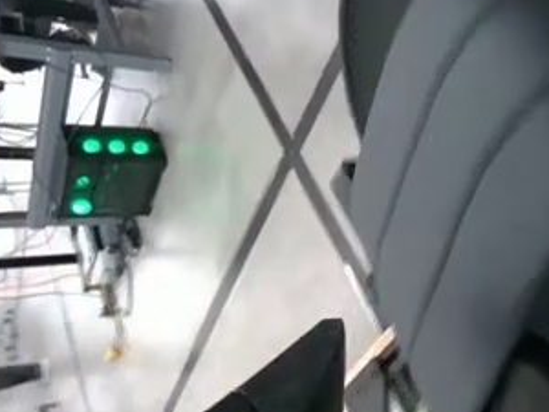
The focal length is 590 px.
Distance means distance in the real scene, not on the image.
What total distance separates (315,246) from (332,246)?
0.096m

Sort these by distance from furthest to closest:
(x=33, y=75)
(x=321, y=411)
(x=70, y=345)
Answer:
(x=70, y=345)
(x=33, y=75)
(x=321, y=411)

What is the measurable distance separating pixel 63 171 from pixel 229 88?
117.4cm

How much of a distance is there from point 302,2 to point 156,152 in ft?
4.972

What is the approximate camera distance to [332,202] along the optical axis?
1997mm

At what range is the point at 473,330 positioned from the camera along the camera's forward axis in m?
0.093

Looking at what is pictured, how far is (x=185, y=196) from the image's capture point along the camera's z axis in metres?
3.132

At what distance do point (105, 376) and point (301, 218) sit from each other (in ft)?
9.902

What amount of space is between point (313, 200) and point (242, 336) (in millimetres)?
827

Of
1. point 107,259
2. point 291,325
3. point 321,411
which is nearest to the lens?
point 321,411

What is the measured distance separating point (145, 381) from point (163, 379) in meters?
0.350

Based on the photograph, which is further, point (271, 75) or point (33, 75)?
point (33, 75)

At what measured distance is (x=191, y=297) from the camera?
3.091m

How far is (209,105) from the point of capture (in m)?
2.826

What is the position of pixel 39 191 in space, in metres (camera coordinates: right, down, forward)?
(-1.226, -0.069, 3.370)

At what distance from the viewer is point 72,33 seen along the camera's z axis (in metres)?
3.400

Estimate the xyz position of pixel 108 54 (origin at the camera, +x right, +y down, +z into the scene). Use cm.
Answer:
(-81.2, -75.7, 319.3)

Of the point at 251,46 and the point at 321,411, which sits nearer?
the point at 321,411

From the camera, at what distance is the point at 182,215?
3165 millimetres

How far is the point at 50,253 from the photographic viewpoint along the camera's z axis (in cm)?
441.7

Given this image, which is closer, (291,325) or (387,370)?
(387,370)

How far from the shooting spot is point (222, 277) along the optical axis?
2756 millimetres

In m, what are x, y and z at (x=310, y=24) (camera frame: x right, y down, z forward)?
(0.131, -0.621, 2.088)
